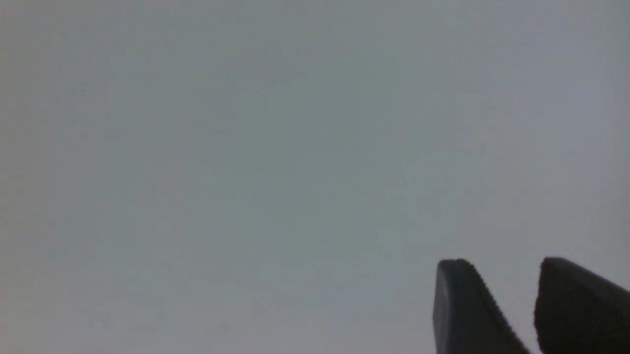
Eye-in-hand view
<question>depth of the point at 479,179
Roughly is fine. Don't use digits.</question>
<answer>Three hundred eighty-three millimetres.</answer>
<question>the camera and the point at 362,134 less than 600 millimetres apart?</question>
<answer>Yes.</answer>
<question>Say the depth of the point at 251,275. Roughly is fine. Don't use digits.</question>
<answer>Three hundred seventy-two millimetres.</answer>
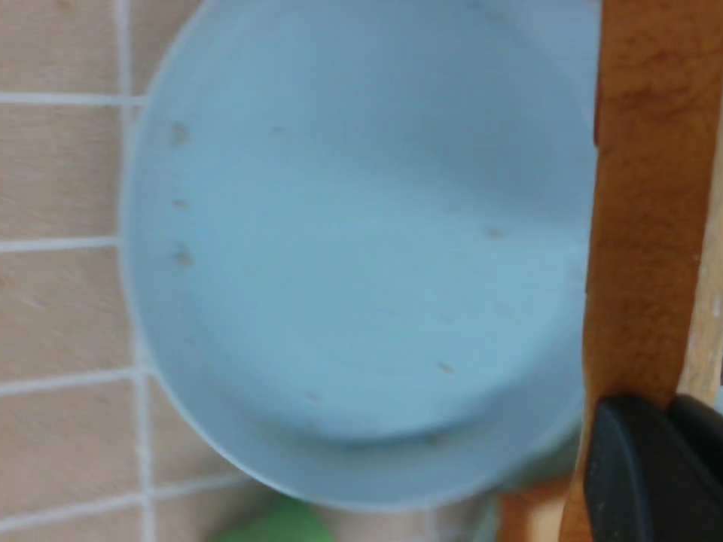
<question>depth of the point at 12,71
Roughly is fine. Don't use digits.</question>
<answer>One hundred eighty-three millimetres.</answer>
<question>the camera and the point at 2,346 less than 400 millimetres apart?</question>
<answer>Yes.</answer>
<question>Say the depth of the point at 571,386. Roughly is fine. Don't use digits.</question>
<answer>Two hundred forty-two millimetres.</answer>
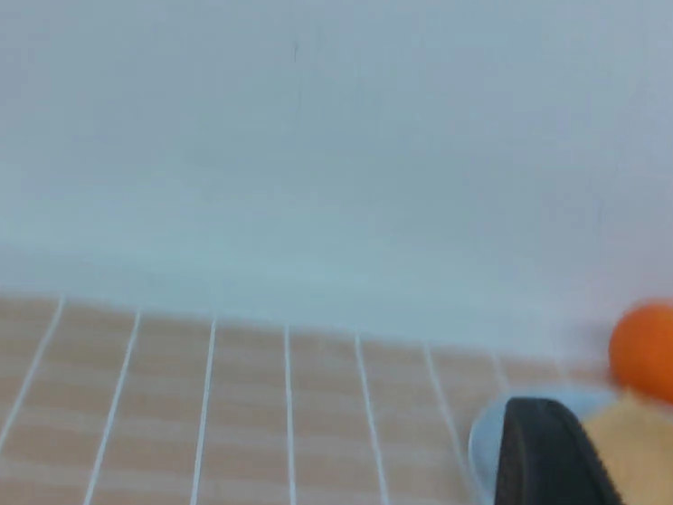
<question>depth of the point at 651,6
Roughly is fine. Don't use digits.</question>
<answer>Five hundred eleven millimetres.</answer>
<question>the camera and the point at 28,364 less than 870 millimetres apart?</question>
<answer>Yes.</answer>
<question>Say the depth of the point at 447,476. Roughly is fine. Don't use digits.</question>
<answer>Four hundred thirty-five millimetres.</answer>
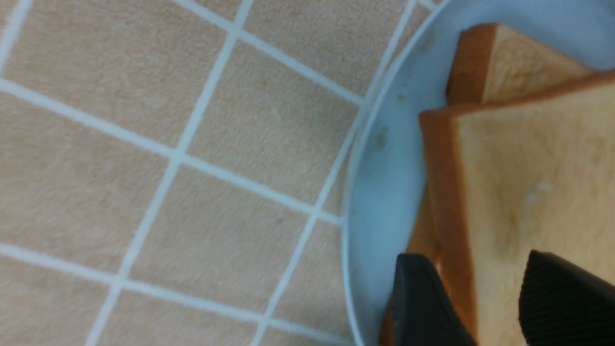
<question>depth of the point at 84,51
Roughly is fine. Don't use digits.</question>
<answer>One hundred fourteen millimetres.</answer>
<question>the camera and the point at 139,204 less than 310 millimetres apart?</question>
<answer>Yes.</answer>
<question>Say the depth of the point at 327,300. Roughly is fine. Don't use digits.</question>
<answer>One hundred fifty-six millimetres.</answer>
